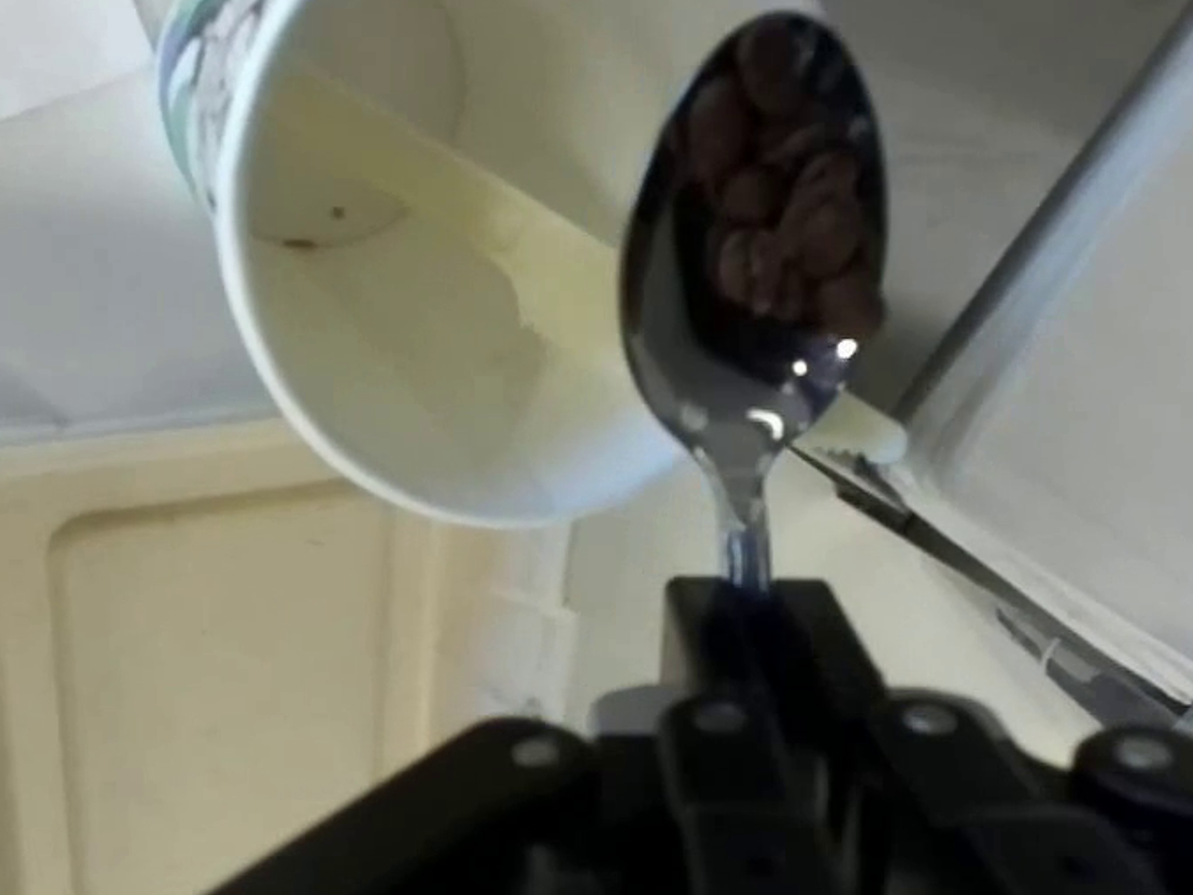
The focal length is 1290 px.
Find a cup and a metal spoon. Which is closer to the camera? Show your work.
Cup: at (436, 48), depth ≈ 26.2 cm
Metal spoon: at (757, 219), depth ≈ 15.7 cm
Compare the depths: 15.7 < 26.2
Closer: metal spoon
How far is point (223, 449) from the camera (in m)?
0.275
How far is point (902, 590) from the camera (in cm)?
40.5
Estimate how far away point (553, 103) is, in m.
0.236
